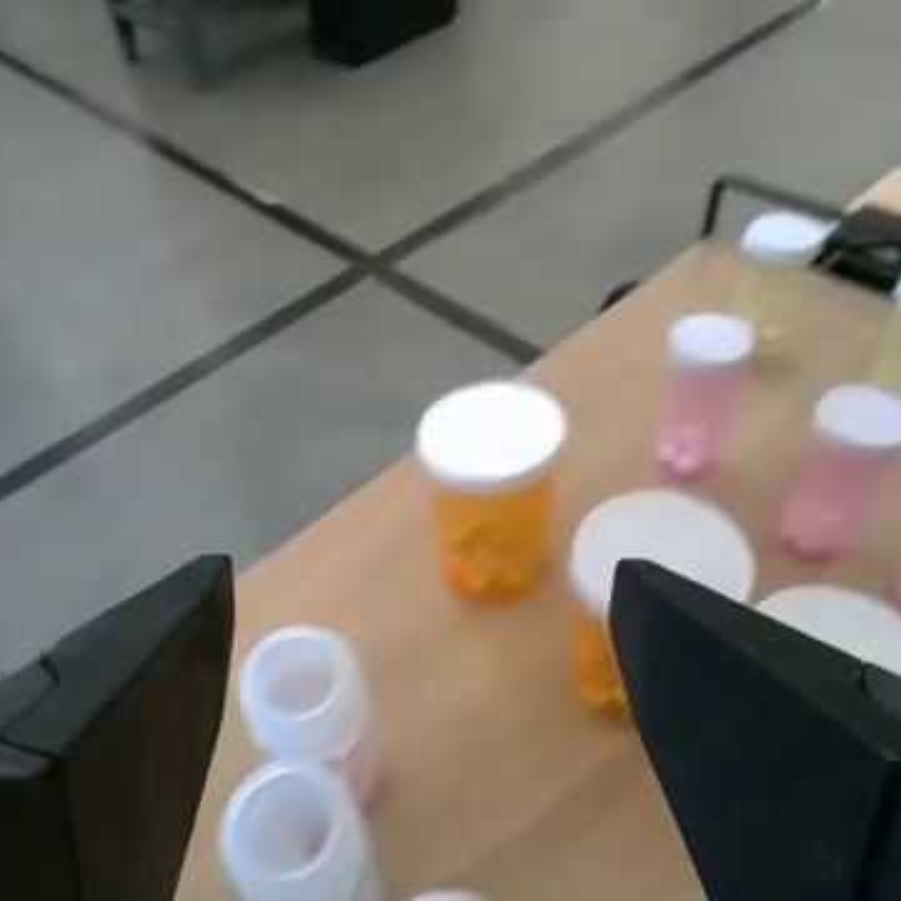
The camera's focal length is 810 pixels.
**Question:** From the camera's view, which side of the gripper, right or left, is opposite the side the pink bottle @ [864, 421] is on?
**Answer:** Left.

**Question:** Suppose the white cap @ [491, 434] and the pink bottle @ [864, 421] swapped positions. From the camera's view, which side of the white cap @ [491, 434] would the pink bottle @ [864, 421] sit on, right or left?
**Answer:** Left.

